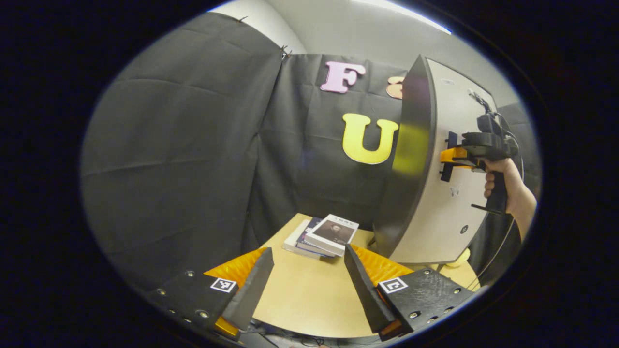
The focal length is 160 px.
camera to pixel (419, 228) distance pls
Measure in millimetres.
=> roughly 357 millimetres
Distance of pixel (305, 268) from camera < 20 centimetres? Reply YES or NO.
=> NO
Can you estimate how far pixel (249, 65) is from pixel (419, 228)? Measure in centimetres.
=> roughly 123.9 centimetres
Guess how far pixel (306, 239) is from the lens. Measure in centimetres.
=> roughly 57.6 centimetres
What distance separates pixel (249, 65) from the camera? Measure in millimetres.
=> roughly 668 millimetres
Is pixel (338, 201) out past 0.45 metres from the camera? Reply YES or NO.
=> YES
